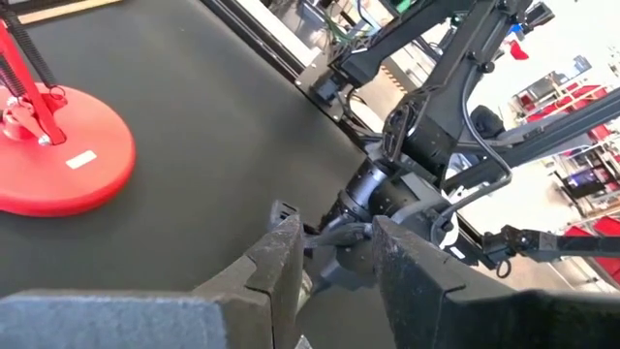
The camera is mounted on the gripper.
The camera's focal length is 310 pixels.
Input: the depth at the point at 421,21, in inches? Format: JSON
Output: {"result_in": 19.2}
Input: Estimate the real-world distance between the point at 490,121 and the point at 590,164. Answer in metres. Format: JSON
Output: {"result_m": 3.769}
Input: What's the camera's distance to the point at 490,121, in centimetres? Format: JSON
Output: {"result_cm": 253.9}
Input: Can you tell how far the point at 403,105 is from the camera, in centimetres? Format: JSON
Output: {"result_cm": 33.9}
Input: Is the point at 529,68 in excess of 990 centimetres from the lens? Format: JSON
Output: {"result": false}
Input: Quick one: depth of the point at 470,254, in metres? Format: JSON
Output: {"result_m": 0.831}
